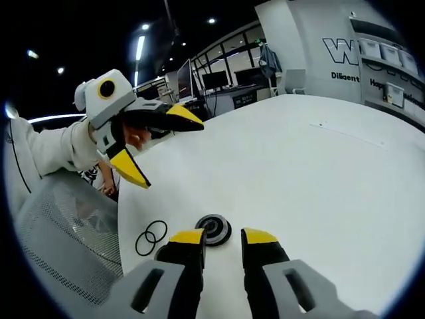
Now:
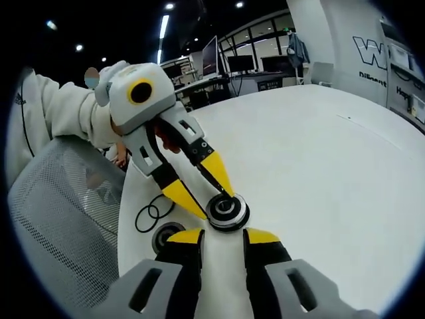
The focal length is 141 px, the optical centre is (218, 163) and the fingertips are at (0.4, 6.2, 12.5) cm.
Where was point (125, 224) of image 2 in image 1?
[126, 248]
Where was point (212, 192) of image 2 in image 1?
[200, 213]
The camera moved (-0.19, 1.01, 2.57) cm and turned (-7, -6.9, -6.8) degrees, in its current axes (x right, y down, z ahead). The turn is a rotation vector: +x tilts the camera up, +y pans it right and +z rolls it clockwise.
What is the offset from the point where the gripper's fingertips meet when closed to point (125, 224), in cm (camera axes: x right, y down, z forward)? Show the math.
Same point in image 1: (126, 248)
Lens distortion: too large to triangulate
Depth ≈ 16.3 cm
Right of the camera ≈ -14.0 cm
Down from the camera ≈ 9.2 cm
Offset = (right, down, depth) - fingertips = (-14.0, 9.2, 16.3) - (0.4, 6.2, 12.5) = (-14.4, 3.0, 3.8) cm
If I closed now, would that point be between the fingertips? no
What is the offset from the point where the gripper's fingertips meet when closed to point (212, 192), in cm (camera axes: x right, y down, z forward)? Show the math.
Same point in image 1: (200, 213)
Lens distortion: small
Without the rotation = (200, 213) rotated by (7, 6.9, 6.8) degrees = (213, 193)
Parallax in x = 213 - 212 = 1 px, too small to triangulate
Depth ≈ 18.2 cm
Right of the camera ≈ -0.7 cm
Down from the camera ≈ 3.9 cm
Offset = (right, down, depth) - fingertips = (-0.7, 3.9, 18.2) - (0.4, 6.2, 12.5) = (-1.1, -2.3, 5.7) cm
If I closed now, would that point be between the fingertips? no
